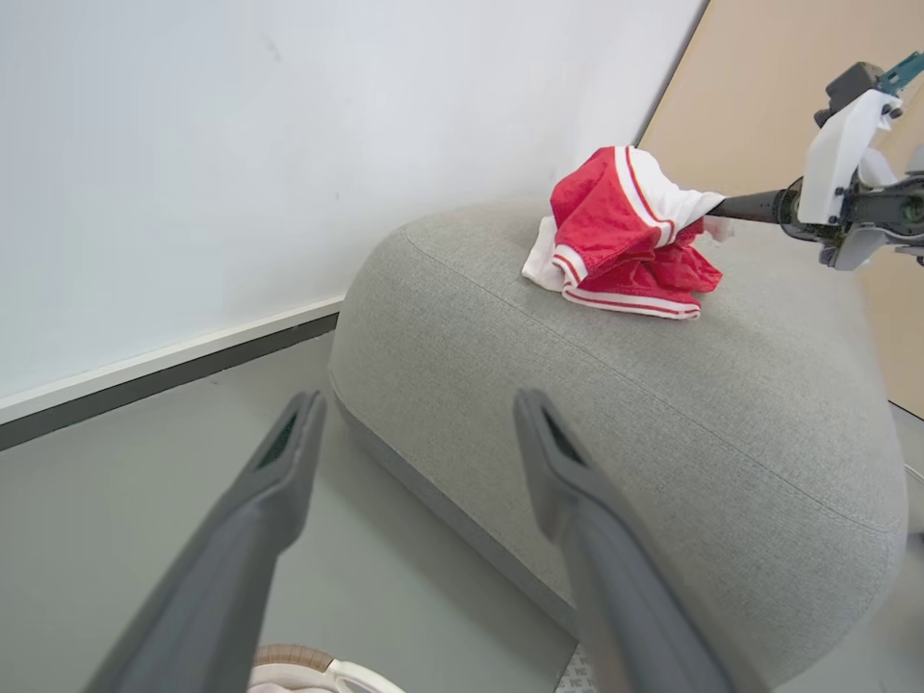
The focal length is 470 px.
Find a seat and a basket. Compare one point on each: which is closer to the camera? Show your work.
Seat: at (658, 414), depth ≈ 37.5 cm
Basket: at (291, 659), depth ≈ 31.5 cm
Compare the depths: 31.5 < 37.5
Answer: basket
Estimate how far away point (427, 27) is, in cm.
64.0
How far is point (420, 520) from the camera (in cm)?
61.1
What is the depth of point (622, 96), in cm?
119.4
